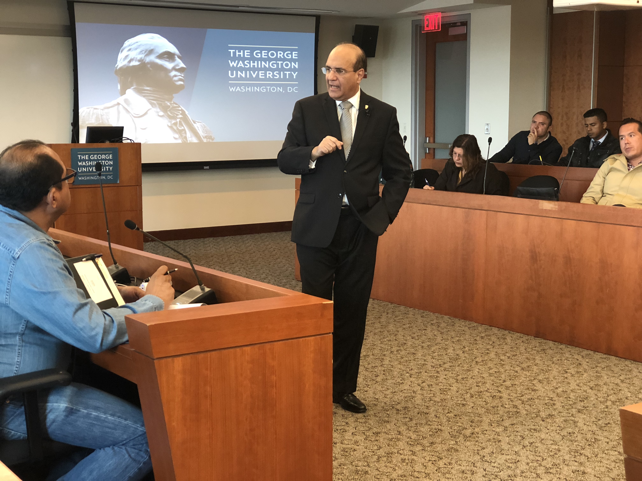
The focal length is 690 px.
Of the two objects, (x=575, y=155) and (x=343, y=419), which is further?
(x=575, y=155)

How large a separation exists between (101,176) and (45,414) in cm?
422

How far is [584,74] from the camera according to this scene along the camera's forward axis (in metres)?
7.88

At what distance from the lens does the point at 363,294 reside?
123 inches

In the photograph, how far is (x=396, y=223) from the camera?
16.8 ft

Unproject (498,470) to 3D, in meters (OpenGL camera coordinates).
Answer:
(0.68, -0.89, -2.64)

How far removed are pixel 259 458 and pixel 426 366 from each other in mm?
2129

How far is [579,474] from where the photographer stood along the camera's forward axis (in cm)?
260

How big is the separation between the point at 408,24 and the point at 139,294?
752 centimetres

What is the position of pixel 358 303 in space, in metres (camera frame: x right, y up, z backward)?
(0.17, -0.29, -3.12)

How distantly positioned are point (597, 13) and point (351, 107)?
585cm

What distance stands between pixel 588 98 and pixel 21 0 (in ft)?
20.6

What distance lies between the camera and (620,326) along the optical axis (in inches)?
155

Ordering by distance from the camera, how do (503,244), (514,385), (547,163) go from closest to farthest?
(514,385) → (503,244) → (547,163)

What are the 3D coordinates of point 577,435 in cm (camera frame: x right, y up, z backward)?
(110, -84, -295)

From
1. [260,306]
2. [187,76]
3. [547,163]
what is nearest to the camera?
[260,306]

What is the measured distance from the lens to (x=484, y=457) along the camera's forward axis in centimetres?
275

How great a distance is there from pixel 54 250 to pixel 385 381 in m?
2.20

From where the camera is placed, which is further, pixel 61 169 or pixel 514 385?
pixel 514 385

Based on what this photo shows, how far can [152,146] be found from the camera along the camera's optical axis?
797 centimetres

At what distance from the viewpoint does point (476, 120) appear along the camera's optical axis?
329 inches

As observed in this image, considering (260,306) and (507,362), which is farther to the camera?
(507,362)

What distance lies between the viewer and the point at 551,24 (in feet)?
26.5
